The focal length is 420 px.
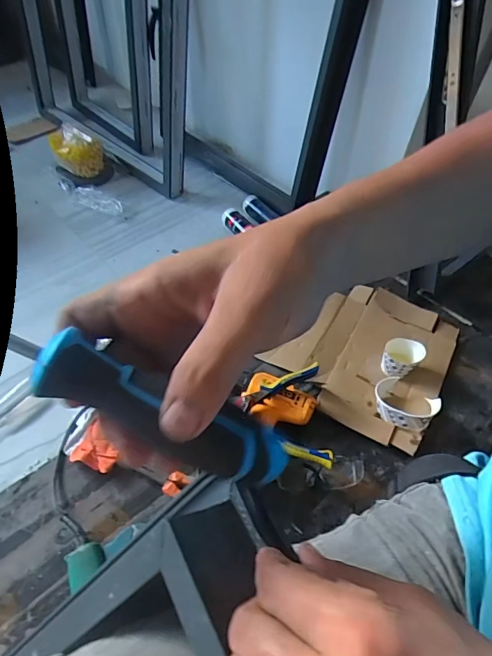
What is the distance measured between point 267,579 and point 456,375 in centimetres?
74.1

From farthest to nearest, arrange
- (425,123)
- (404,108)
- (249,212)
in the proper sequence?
(404,108), (249,212), (425,123)

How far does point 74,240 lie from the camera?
1.04m

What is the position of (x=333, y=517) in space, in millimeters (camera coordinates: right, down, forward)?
(133, 290, 641)

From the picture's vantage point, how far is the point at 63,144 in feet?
3.58

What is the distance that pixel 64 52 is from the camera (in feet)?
4.70

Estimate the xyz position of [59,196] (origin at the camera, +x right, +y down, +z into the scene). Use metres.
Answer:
(-0.498, -0.352, 1.121)

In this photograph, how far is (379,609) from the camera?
145mm

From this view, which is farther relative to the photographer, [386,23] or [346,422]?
[386,23]

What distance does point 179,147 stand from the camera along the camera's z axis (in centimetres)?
109.0

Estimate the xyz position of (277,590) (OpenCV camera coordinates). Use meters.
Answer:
(0.013, 0.104, 0.166)

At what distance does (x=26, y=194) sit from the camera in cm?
111.6

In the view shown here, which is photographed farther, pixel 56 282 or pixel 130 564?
pixel 56 282

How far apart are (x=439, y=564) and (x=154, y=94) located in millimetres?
1316

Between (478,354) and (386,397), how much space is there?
224mm

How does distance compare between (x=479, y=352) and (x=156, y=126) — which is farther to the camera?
(x=156, y=126)

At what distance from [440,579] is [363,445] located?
1.467ft

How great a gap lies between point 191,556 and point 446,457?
0.25 m

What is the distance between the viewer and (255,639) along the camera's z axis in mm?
156

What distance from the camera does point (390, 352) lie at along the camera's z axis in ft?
2.54

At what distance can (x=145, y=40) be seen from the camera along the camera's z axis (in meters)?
1.11

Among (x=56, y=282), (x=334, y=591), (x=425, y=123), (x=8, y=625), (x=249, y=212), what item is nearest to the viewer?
(x=334, y=591)

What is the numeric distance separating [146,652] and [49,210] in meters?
1.10
